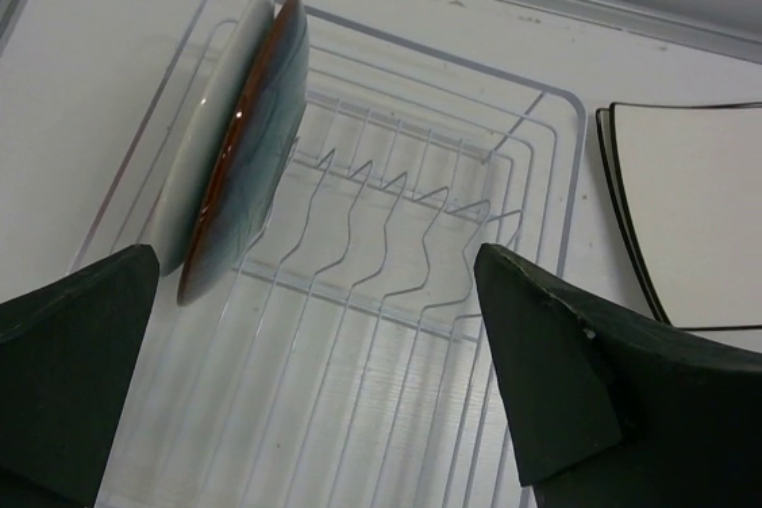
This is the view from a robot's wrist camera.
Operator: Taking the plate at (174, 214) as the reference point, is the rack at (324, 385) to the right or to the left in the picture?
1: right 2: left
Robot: 1
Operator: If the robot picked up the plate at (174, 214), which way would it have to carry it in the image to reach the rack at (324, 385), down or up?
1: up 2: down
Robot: 2
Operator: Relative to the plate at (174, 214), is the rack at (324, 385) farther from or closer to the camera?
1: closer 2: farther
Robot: 2
